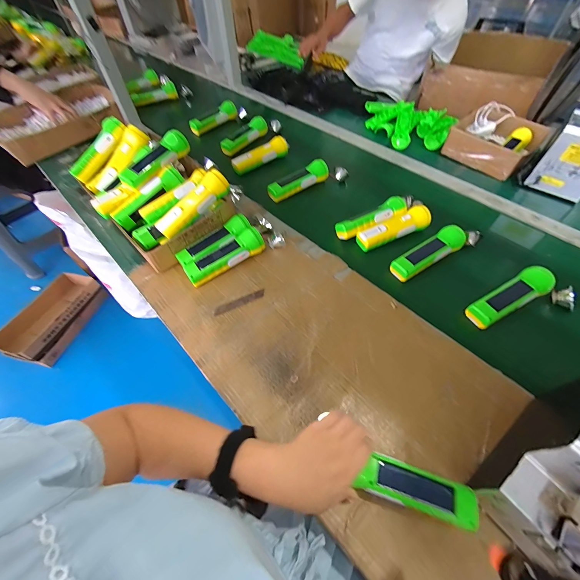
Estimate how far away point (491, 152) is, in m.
0.747
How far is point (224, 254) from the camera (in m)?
0.541
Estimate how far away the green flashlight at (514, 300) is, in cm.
50.1
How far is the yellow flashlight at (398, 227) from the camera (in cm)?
61.2
